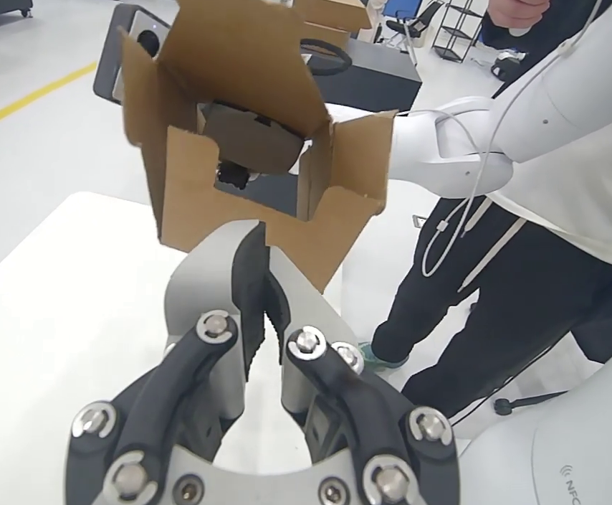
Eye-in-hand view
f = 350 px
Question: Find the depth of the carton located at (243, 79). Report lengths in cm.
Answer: It's 14.6 cm away.

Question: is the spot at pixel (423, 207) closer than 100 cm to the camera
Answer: No.

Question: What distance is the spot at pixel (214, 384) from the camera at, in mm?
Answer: I'd say 82 mm.

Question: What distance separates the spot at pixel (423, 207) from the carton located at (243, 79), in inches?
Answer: Around 91.2 in.

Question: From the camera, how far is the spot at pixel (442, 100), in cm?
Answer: It's 421.2 cm away.

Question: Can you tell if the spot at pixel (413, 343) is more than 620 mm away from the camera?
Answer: Yes.

